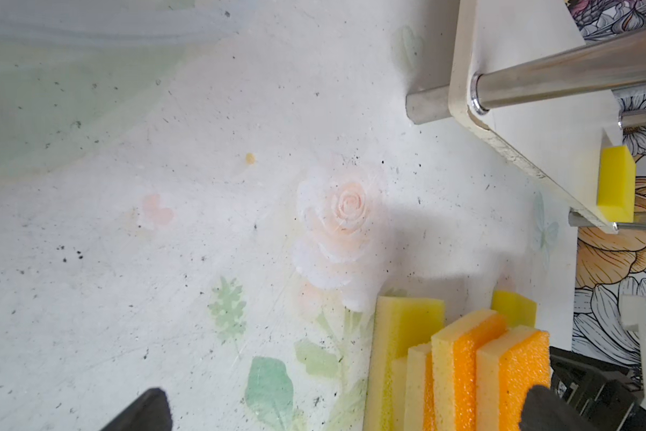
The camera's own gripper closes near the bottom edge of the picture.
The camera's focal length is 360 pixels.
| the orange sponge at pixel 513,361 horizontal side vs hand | Right. |
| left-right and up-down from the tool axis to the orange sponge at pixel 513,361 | Right: 0.097 meters, down: 0.088 meters. |
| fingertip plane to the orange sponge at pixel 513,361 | 0.091 meters. |
